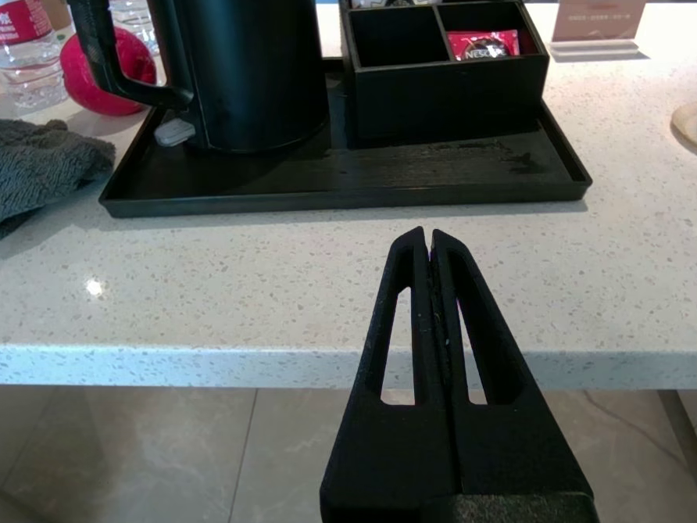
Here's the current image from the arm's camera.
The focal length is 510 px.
Of the black kettle seen at (x=242, y=64) and the spot at pixel (x=259, y=484), the shallower in depth is the black kettle seen at (x=242, y=64).
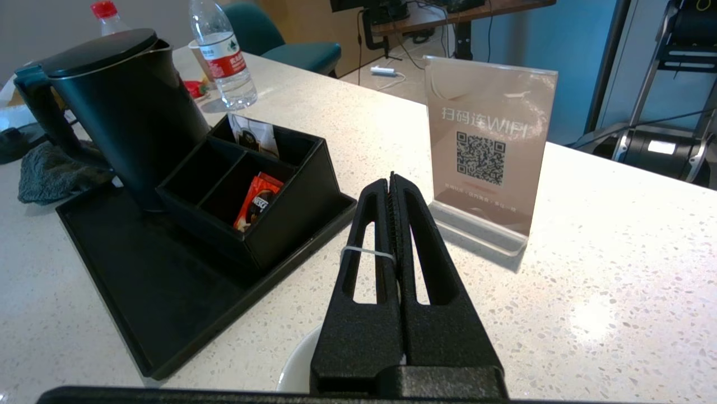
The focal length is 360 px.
Of the spot at pixel (x=470, y=324) and the spot at pixel (x=38, y=227), the shallower in depth is the spot at pixel (x=470, y=324).
